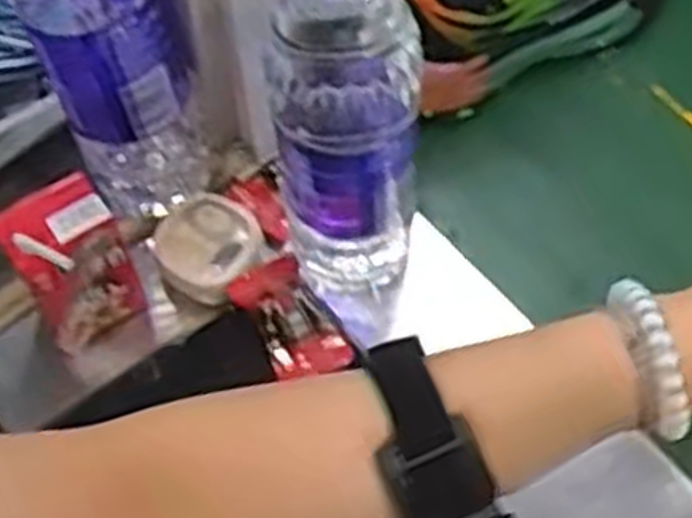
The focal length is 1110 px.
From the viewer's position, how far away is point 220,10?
1.623 ft

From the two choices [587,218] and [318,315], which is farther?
[587,218]

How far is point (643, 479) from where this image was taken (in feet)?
1.653

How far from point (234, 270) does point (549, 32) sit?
0.230 metres

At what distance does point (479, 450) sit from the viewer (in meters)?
0.377

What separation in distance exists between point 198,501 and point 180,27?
0.228 m

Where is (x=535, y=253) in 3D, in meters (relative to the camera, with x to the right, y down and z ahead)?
(0.103, -0.003, 0.609)

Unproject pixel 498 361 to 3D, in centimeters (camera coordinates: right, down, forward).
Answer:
(5.4, 3.6, 39.2)

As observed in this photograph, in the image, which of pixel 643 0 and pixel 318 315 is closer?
pixel 318 315

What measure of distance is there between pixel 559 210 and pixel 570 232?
1.4 cm

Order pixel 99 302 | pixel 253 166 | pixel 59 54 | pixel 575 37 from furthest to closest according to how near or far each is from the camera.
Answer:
pixel 575 37
pixel 253 166
pixel 99 302
pixel 59 54

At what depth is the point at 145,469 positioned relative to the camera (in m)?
0.347

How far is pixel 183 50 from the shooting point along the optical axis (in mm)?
503

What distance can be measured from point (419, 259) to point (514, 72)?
0.145 m

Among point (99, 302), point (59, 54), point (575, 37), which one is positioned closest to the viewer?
point (59, 54)

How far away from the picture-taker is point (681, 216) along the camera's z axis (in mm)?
614

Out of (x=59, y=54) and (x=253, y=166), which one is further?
(x=253, y=166)

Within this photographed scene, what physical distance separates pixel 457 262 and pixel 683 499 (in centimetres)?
16.0

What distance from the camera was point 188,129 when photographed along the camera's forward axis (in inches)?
21.37

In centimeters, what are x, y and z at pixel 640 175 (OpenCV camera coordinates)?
(16.3, -4.6, 62.4)

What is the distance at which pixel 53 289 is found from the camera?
48.0 centimetres

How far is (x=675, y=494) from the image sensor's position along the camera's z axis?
50.3 centimetres

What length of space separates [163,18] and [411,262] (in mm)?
171
